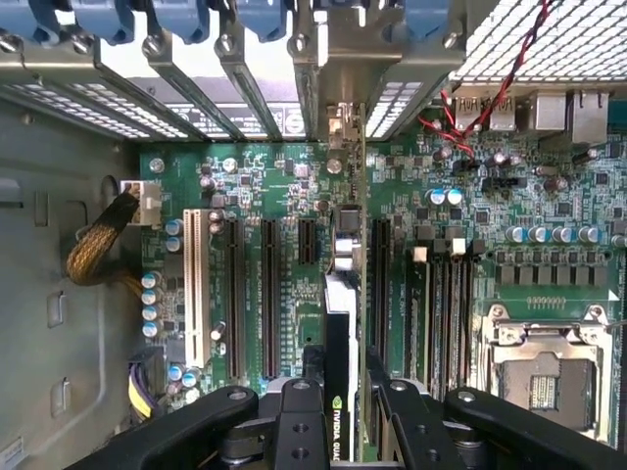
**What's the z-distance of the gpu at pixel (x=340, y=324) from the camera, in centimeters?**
Roughly 13 centimeters.

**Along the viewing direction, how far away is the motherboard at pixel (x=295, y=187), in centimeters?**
21 centimeters from the camera.

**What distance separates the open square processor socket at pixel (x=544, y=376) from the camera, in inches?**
Somewhere near 9 inches.

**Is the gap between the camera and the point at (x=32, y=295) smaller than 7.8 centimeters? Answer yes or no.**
no

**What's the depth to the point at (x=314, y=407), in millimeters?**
That's 97 millimeters.

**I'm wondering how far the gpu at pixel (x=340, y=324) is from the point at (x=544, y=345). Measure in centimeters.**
I'd say 15 centimeters.

